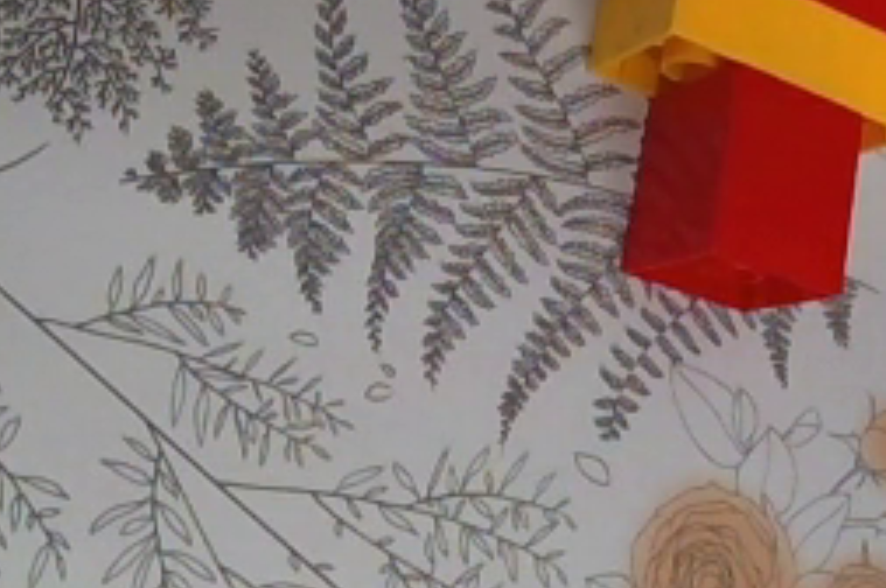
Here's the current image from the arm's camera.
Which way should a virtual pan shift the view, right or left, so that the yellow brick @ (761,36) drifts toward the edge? left
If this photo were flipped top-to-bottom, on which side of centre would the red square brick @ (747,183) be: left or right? right
